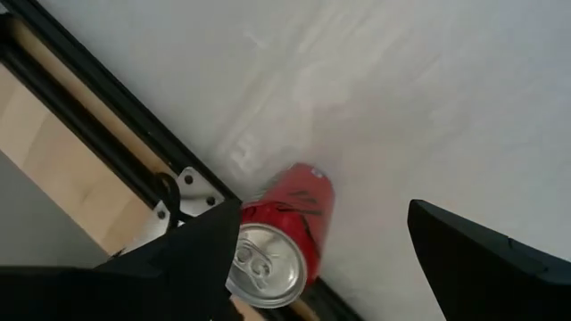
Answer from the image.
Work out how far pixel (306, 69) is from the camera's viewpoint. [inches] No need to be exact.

10

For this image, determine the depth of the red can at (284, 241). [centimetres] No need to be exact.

15

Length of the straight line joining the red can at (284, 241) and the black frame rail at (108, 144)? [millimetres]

238

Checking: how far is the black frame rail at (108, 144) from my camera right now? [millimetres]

293

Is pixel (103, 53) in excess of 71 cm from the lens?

nope

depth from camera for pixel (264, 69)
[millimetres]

255

